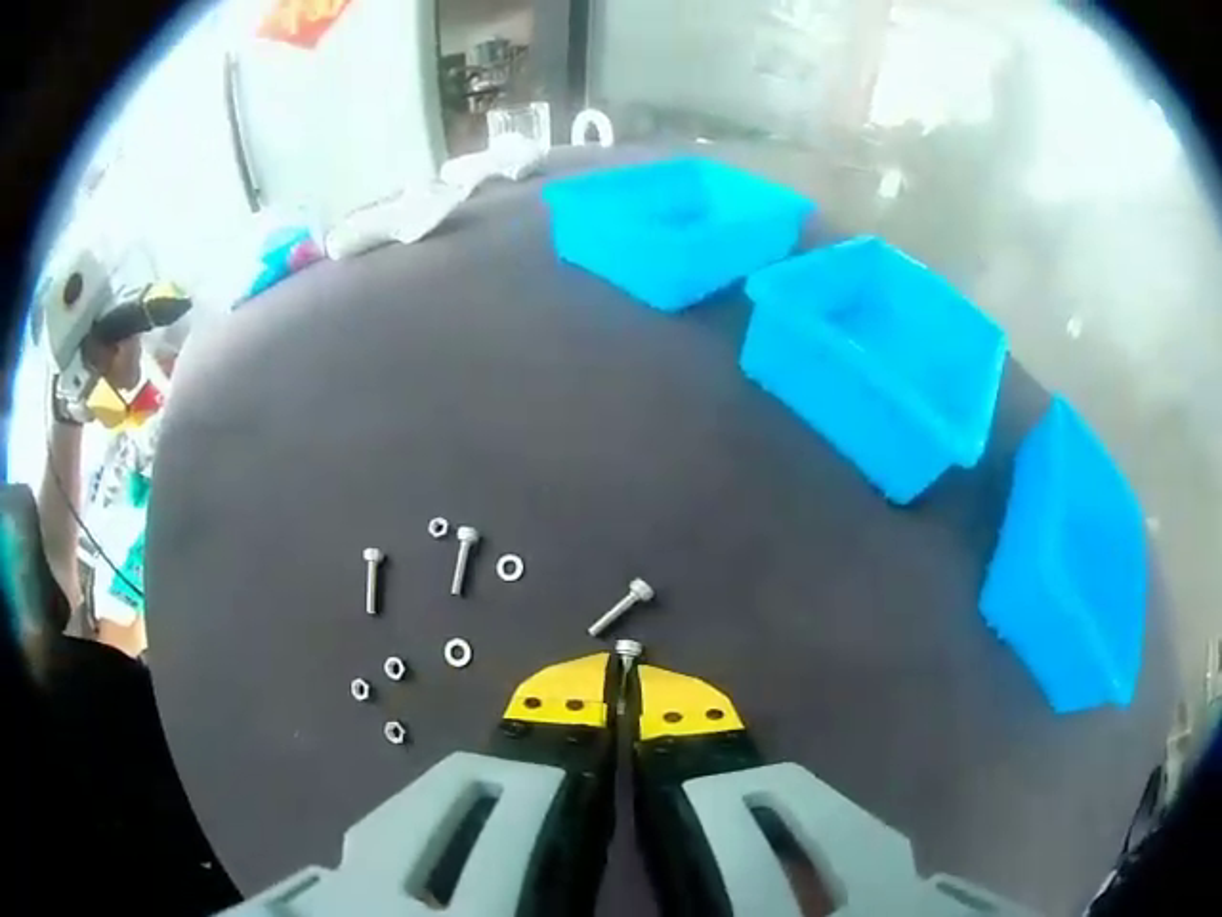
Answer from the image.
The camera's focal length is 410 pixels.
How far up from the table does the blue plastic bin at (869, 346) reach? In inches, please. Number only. 2.0
